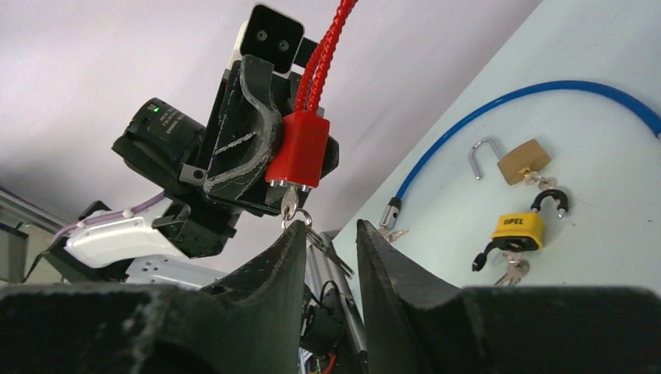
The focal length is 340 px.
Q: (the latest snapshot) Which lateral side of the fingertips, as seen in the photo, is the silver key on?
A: Right
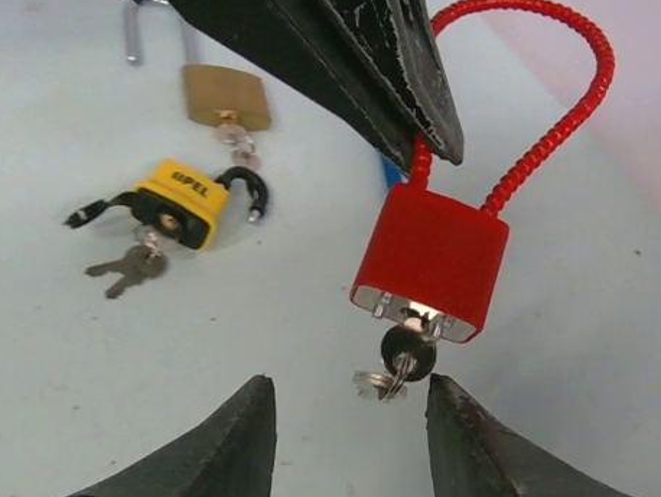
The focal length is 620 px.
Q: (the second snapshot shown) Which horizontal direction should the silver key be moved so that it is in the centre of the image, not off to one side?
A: Right
